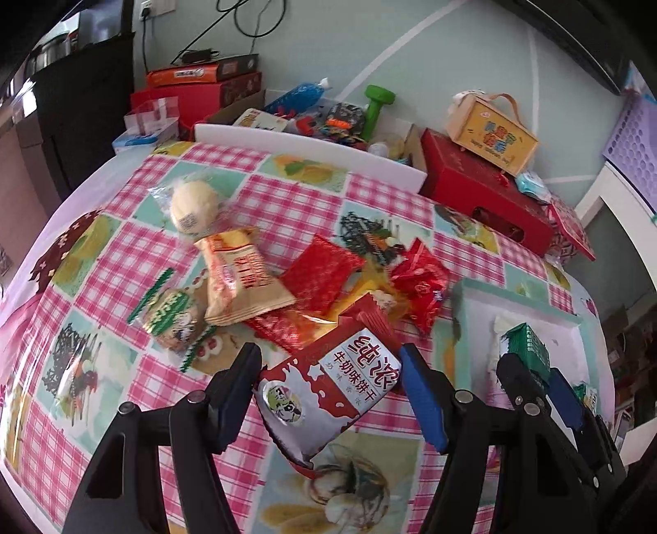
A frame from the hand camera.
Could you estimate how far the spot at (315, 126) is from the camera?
Approximately 47.6 centimeters
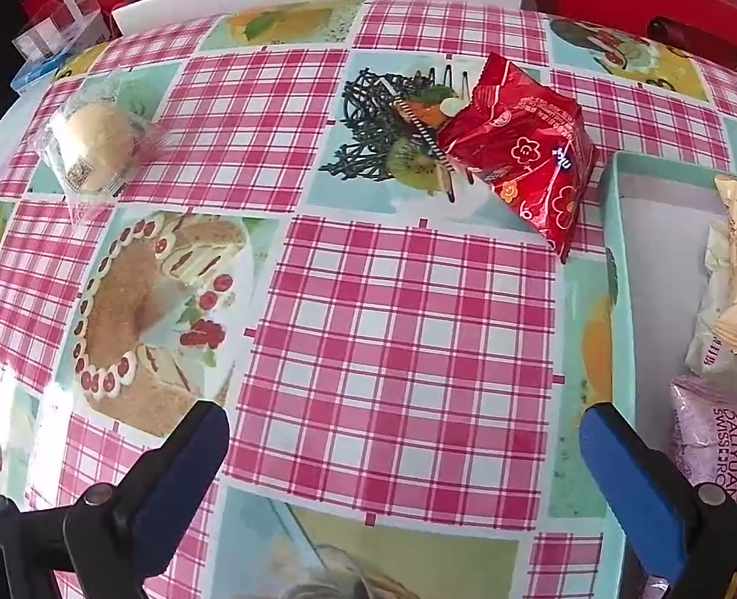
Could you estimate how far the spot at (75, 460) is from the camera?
Approximately 16.3 centimeters
